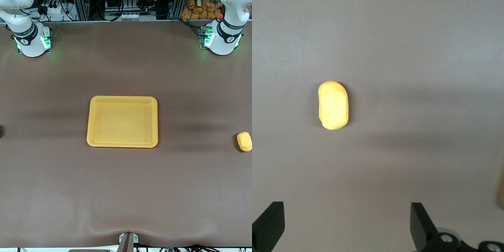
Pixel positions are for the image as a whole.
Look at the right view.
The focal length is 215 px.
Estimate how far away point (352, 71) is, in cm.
41.2
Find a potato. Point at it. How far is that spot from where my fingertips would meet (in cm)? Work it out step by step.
Where the fingertips would meet: at (347, 216), depth ≈ 16.4 cm
Potato: at (334, 105), depth ≈ 38.2 cm
Ahead = object depth - fingertip depth = 38.2 - 16.4 = 21.8 cm
Right of the fingertips ≈ -3.7 cm
Down from the fingertips ≈ -11.5 cm
Distance = √(ahead² + right² + down²) = √(21.8² + (-3.7)² + (-11.5)²) = 24.9 cm
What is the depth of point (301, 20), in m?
0.39
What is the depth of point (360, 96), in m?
0.42
